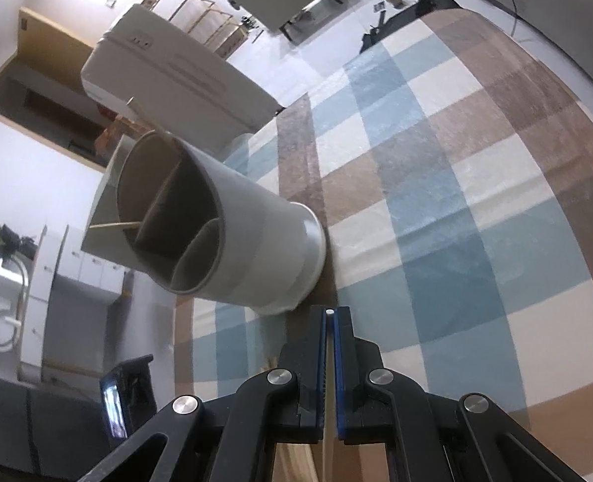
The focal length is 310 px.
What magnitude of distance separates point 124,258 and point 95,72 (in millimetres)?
761

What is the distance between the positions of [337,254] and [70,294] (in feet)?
6.723

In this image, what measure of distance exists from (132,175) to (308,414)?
251 mm

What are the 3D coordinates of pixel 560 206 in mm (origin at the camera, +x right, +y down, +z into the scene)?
(175, -23, 147)

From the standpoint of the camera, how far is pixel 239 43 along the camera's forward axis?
2128 mm

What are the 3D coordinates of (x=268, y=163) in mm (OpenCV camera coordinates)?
(-39, -106, 408)

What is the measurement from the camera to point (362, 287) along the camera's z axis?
24.3 centimetres

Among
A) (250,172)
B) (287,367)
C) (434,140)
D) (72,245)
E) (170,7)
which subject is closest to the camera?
(287,367)

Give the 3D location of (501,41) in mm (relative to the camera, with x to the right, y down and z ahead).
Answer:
(201, -203, 207)

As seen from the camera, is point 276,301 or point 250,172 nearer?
point 276,301

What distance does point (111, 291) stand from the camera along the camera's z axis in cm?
167.3

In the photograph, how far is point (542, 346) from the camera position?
13.3cm

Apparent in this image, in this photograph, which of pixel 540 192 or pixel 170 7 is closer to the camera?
pixel 540 192

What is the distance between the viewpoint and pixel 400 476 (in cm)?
4.7

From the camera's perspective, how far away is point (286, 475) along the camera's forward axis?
227 mm

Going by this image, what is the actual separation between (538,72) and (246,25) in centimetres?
261.7

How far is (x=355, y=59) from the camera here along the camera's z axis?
1.174ft

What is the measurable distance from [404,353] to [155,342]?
4.652ft

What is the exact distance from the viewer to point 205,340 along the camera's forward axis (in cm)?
38.3

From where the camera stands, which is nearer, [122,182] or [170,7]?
[122,182]

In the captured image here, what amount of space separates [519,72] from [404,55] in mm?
147

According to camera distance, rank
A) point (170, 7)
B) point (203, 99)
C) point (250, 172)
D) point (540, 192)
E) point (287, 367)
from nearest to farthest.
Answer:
point (287, 367)
point (540, 192)
point (250, 172)
point (203, 99)
point (170, 7)

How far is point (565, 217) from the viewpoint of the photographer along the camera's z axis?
0.143 m
